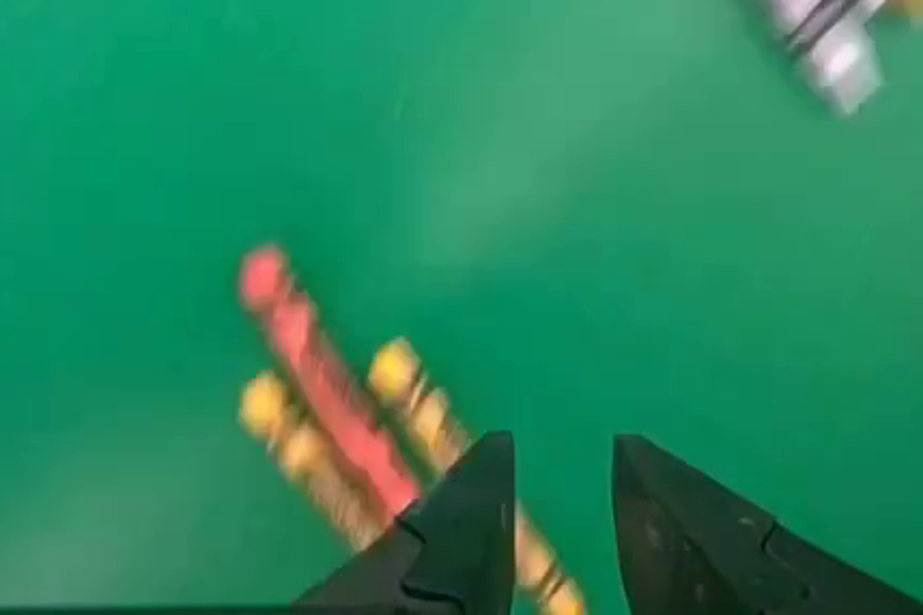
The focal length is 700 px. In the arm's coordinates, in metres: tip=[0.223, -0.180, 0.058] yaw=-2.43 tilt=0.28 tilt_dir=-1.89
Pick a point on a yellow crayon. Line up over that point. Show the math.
Yellow crayon: pixel (418, 401)
Going straight down, the gripper lands at: (482, 369)
Offset right in the image ≈ -0.016 m
Offset up in the image ≈ -0.006 m
Image right, in the arm's axes = (cos(yaw), sin(yaw)) = (cos(-2.43), sin(-2.43)) = (-0.757, -0.653)
Image up, in the arm's axes = (-sin(yaw), cos(yaw)) = (0.653, -0.757)
Move = offset right * image right + offset up * image up = -0.016 * (-0.757, -0.653) + (-0.006) * (0.653, -0.757) = (0.008, 0.015) m
Goal = tip + move = (0.223, -0.180) + (0.008, 0.015) = (0.231, -0.165) m
Distance to move = sqrt(0.008^2 + 0.015^2) = 0.017 m
Lined up to begin with (within 0.02 m)? 0.017 < 0.02, so yes
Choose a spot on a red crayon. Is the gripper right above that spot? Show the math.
Red crayon: pixel (278, 304)
Going straight down, the gripper lands at: (482, 369)
Offset right in the image ≈ -0.047 m
Offset up in the image ≈ 0.018 m
Image right, in the arm's axes = (cos(yaw), sin(yaw)) = (cos(-2.43), sin(-2.43)) = (-0.757, -0.653)
Image up, in the arm's axes = (-sin(yaw), cos(yaw)) = (0.653, -0.757)
Move = offset right * image right + offset up * image up = -0.047 * (-0.757, -0.653) + 0.018 * (0.653, -0.757) = (0.047, 0.017) m
Goal = tip + move = (0.223, -0.180) + (0.047, 0.017) = (0.270, -0.163) m
Distance to move = sqrt(0.047^2 + 0.017^2) = 0.050 m
Lined up (within 0.02 m)? 0.050 >= 0.02, so no
